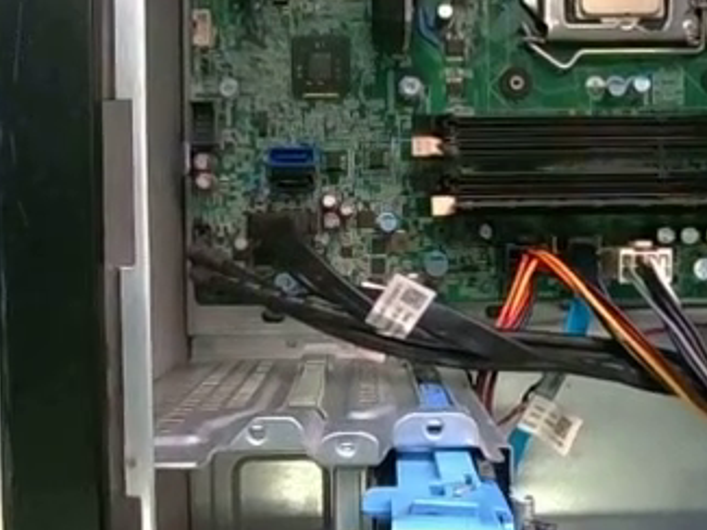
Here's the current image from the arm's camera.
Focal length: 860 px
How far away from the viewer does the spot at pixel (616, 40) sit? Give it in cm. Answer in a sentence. The camera sees the spot at pixel (616, 40) at a depth of 30.7 cm.
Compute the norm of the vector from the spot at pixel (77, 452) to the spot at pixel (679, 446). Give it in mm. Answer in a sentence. The straight-line distance between the spot at pixel (77, 452) and the spot at pixel (679, 446) is 252 mm.
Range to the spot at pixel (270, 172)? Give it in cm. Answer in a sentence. The spot at pixel (270, 172) is at a depth of 31.0 cm.
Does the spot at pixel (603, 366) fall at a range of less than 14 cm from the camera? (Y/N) N
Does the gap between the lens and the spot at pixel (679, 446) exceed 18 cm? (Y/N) Y
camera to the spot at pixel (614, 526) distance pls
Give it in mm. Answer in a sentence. The spot at pixel (614, 526) lies at roughly 335 mm from the camera.
